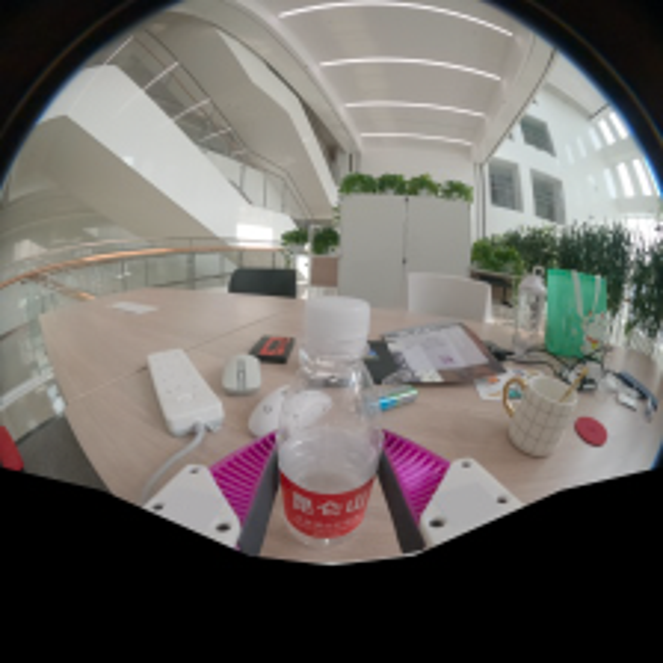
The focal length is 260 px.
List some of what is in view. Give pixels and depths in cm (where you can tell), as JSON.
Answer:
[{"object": "table", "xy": [119, 341], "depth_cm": 48.7}, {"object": "windows", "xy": [549, 193]}]

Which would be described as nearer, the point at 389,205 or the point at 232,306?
the point at 232,306

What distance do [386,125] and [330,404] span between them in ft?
24.851

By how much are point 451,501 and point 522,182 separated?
7384 millimetres

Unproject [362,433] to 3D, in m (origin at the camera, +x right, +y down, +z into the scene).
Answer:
(0.013, 0.044, 0.104)

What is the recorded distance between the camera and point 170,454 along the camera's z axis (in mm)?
206

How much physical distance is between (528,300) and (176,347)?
85.2 centimetres

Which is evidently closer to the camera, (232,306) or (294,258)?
(232,306)

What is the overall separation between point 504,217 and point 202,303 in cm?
662.0

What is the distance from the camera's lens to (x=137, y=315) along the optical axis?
74.9cm

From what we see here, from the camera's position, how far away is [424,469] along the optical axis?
3.80 inches

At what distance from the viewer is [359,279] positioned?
293.3cm

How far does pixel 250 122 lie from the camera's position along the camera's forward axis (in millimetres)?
3561

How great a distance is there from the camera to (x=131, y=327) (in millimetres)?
609

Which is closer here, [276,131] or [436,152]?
[276,131]

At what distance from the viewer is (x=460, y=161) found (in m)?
5.289

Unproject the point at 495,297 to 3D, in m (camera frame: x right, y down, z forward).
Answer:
(2.109, -0.423, 2.858)

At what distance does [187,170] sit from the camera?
2492mm
